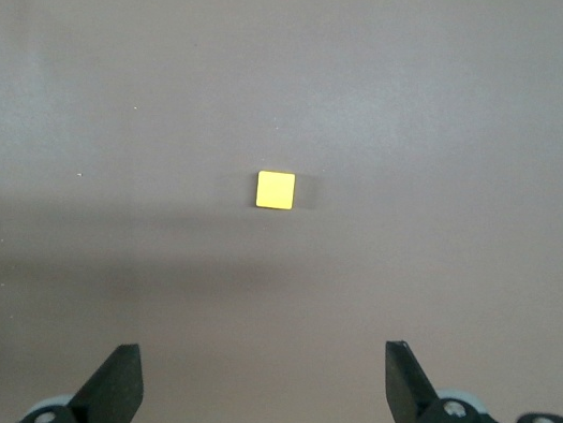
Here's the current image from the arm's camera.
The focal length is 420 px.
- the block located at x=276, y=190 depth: 57.1 cm.
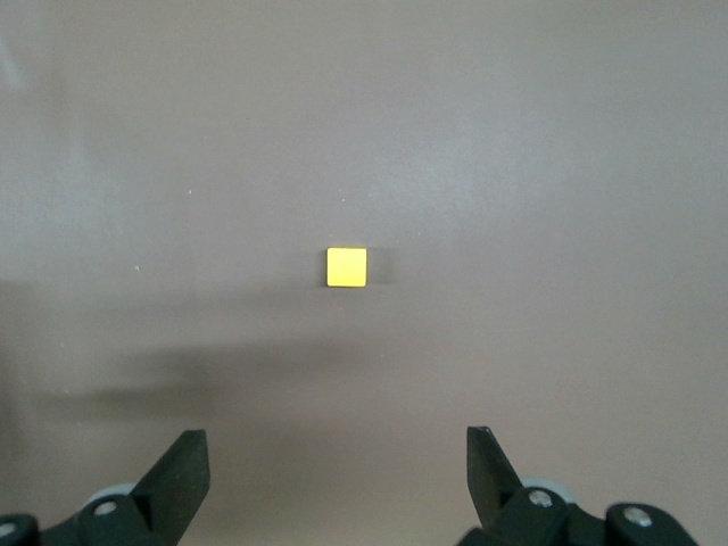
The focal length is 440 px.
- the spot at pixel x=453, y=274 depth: 61.2 cm.
